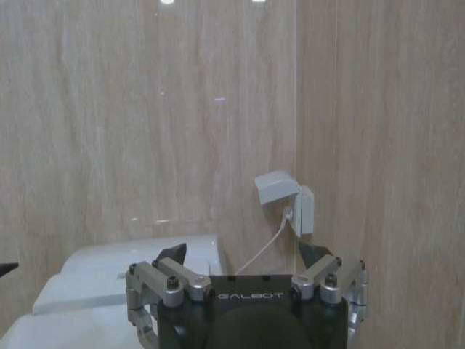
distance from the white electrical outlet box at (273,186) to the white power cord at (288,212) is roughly 0.09m
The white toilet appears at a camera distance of 0.49m.
